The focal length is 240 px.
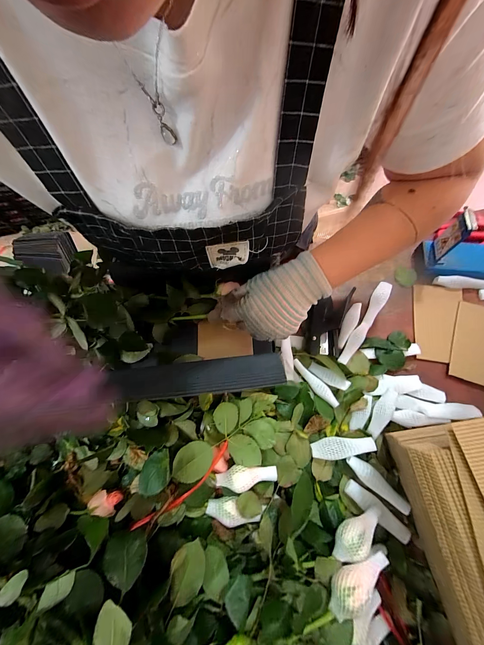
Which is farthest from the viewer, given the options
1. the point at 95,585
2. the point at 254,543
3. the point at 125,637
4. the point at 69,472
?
the point at 69,472

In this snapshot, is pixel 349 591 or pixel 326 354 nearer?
pixel 349 591

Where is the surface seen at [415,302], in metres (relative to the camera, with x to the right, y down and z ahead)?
(0.315, -0.036, 0.427)

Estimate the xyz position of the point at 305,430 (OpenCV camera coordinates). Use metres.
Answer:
(0.095, 0.161, 0.352)

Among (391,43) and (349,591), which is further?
(349,591)

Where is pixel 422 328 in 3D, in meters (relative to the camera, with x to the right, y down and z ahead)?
(0.314, 0.010, 0.409)

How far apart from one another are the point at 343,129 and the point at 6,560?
54.9 cm

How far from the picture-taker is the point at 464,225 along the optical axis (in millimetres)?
354

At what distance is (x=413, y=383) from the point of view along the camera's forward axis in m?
0.362

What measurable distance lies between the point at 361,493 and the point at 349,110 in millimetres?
429

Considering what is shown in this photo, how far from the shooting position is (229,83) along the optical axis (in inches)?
5.92

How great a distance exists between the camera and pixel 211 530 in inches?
12.37

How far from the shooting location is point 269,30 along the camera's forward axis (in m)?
0.131

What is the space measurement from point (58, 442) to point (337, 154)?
0.502 meters

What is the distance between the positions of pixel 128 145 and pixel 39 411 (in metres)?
0.183

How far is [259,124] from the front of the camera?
0.164 meters

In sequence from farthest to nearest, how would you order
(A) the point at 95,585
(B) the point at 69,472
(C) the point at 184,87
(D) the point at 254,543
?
(B) the point at 69,472 → (D) the point at 254,543 → (A) the point at 95,585 → (C) the point at 184,87

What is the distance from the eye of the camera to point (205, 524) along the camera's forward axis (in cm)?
31.7

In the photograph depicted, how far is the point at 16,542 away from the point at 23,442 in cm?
13.7

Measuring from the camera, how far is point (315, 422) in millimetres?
353

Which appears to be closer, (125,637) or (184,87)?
(184,87)

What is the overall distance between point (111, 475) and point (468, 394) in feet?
1.805

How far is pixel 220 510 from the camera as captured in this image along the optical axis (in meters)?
0.309
